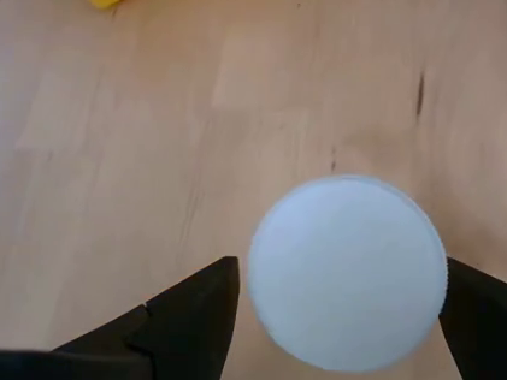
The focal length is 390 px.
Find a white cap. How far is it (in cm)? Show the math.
Pixel: (347, 278)
Opposite edges: (248, 274), (446, 274)
Size in the image = 446 − 248 = 198 px
True size ≈ 4.0 cm
Distance from the camera = focal length × true size / size in the image = 390 × 4.0 / 198 = 7.9 cm
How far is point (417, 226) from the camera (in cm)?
8.1
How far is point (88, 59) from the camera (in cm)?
20.0
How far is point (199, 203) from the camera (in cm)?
16.4
